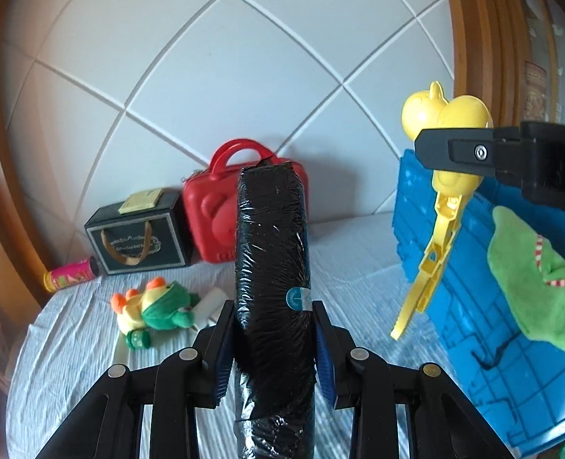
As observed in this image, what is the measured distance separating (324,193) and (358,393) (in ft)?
2.454

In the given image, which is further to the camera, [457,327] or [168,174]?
[168,174]

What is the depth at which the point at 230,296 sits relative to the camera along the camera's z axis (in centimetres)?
54.8

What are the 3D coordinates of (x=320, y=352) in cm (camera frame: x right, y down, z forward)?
(1.5, 4.7, 8.5)

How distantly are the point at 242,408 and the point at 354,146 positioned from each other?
0.758 m

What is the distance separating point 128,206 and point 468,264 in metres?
0.721

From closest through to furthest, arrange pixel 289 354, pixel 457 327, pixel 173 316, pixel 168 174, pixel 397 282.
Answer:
pixel 289 354 → pixel 457 327 → pixel 173 316 → pixel 397 282 → pixel 168 174

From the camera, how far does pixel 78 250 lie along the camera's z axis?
0.642 metres

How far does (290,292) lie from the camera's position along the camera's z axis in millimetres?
99

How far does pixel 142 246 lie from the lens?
57.3cm

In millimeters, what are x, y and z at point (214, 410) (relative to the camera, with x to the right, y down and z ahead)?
(-111, 300, 317)

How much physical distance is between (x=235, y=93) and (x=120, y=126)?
322 mm

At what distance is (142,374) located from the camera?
63mm

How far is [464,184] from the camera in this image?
93mm

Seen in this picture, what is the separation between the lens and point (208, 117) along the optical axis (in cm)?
57.7

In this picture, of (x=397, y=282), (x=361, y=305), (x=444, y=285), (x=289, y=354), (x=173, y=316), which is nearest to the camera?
(x=289, y=354)

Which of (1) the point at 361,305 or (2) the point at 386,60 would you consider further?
(2) the point at 386,60

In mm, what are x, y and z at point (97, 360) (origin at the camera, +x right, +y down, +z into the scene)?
(-406, 282, 367)

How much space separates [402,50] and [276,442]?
0.918 metres

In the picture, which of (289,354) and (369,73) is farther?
(369,73)

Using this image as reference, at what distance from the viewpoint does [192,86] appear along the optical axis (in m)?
0.522

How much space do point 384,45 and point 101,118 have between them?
84.7cm

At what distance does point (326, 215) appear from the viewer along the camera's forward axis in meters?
0.825
